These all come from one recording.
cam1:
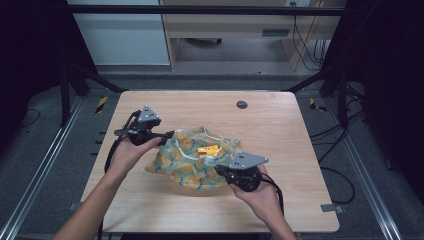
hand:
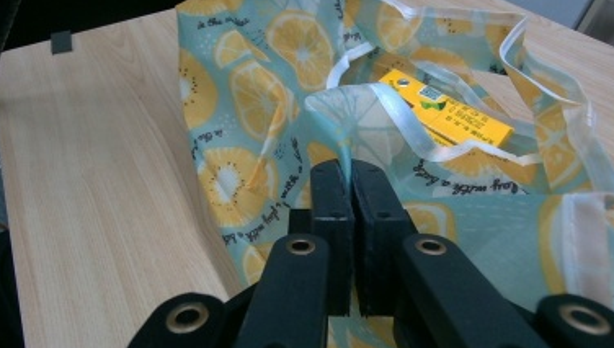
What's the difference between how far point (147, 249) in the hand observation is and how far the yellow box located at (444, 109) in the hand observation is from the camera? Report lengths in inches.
3.1 inches
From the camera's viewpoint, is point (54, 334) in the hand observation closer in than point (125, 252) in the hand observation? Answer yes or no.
Yes
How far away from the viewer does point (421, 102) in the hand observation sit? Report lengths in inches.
6.3 inches
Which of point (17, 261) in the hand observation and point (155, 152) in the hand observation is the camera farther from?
Point (155, 152) in the hand observation
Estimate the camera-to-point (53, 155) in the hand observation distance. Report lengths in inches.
11.5 inches
